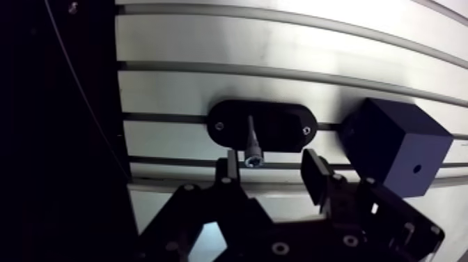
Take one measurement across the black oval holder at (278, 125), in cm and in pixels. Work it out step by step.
True size ≈ 10.5 cm
Edges: (206, 123), (317, 129)
Apparent size = √((317 − 206)² + (129 − 123)²) = 111 px
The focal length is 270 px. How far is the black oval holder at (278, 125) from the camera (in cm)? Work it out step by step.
Distance from the camera = focal length × true size / apparent size = 270 × 10.5 / 111 = 25.5 cm
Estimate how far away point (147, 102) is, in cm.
23.6
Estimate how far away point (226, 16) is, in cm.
20.1
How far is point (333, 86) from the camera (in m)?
0.233
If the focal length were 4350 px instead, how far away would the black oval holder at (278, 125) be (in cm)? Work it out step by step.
Distance from the camera = focal length × true size / apparent size = 4350 × 10.5 / 111 = 411.5 cm
